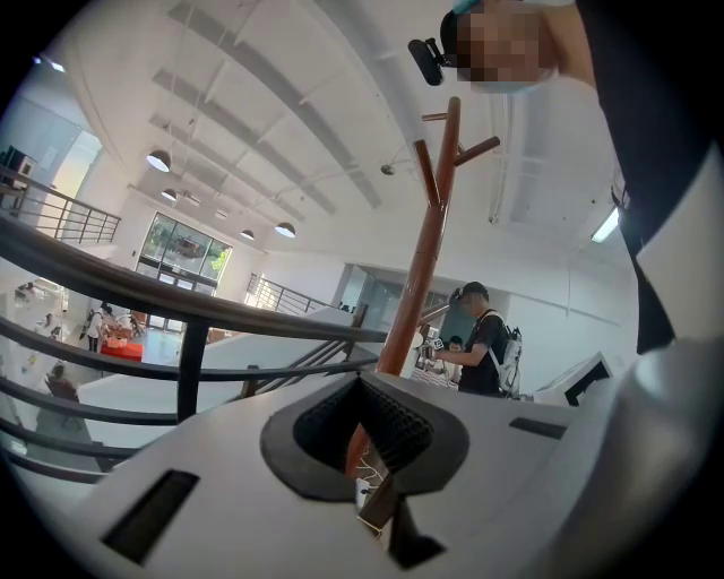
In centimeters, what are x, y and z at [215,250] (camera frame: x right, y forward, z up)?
(-491.5, 470.0, 134.3)

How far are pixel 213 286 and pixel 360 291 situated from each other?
5050 millimetres

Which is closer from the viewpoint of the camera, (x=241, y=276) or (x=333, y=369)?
(x=333, y=369)

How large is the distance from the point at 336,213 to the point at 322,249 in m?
1.154

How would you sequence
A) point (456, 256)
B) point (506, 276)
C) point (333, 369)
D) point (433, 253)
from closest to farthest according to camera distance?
point (433, 253), point (333, 369), point (506, 276), point (456, 256)

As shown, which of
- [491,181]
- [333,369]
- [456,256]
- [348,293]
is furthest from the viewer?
[348,293]

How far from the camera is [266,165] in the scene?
315.3cm

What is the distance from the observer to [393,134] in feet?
6.590

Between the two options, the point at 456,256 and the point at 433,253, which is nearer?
the point at 433,253

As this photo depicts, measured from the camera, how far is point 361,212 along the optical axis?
4187 millimetres

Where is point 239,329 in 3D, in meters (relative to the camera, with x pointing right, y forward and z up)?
(-0.352, 0.430, -0.116)

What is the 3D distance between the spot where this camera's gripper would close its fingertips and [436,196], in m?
0.231

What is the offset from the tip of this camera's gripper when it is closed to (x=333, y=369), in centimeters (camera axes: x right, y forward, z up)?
(-15.3, 75.2, -37.4)

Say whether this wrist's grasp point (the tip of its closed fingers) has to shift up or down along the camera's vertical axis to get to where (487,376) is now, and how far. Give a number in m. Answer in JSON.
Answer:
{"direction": "down", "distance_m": 0.554}

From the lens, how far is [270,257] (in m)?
5.534

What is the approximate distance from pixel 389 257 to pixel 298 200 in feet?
9.940

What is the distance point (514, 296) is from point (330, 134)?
4.158 meters

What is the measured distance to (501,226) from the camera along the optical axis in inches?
99.92

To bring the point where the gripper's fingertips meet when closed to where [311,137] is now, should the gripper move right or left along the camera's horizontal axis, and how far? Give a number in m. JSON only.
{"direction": "left", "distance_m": 0.892}

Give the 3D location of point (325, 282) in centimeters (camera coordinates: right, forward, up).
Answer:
(-90.6, 435.4, 20.0)

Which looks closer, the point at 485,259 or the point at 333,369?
the point at 333,369

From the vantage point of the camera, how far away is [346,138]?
2.385 m

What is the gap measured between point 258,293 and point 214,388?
170.94 inches

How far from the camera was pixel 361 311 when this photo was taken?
3.555m

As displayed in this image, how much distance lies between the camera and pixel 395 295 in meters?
4.723

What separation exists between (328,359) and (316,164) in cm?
398.9

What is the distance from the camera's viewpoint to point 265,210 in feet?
15.700
